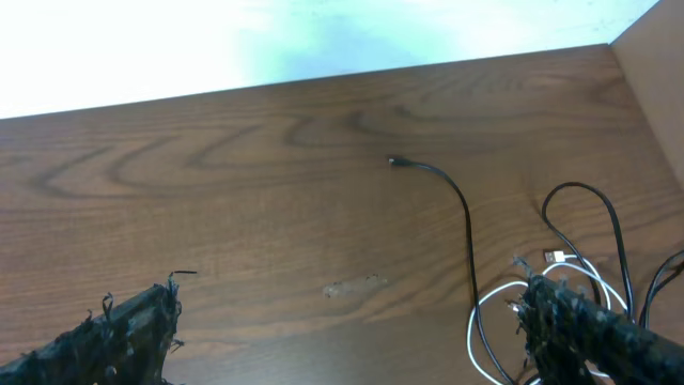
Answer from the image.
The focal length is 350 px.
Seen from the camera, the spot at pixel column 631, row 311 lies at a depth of 44.8 centimeters.
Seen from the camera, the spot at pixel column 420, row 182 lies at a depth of 48.8 centimeters.
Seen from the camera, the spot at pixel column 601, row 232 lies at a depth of 48.2 centimeters.
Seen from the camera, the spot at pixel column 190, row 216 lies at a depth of 45.4 centimeters.
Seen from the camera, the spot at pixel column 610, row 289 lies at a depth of 45.7 centimeters.
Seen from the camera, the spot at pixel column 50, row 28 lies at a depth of 36.1 centimeters.
